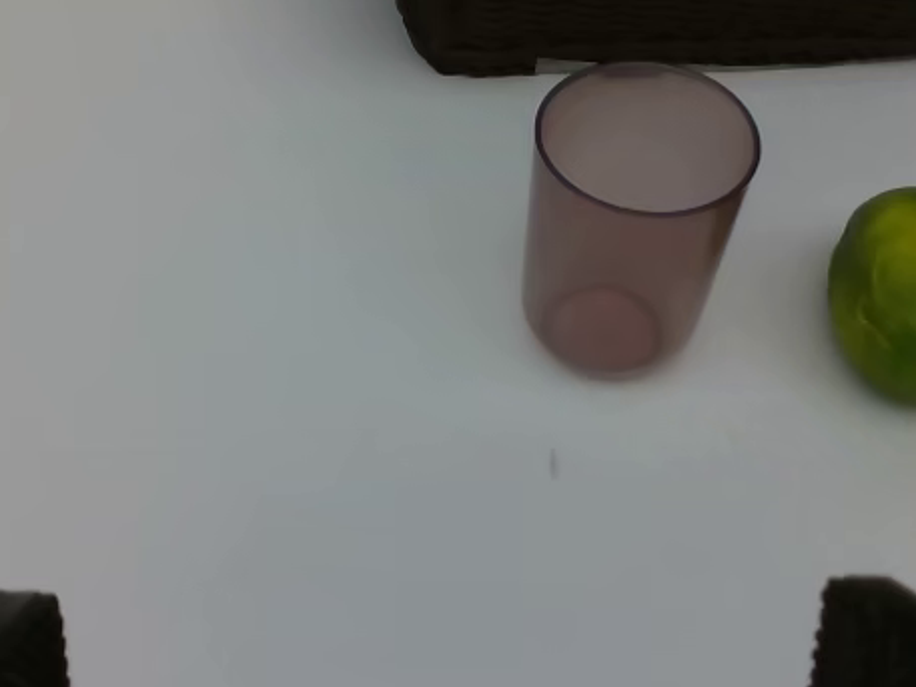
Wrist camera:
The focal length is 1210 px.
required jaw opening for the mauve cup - 6 centimetres.
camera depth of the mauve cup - 40 centimetres.
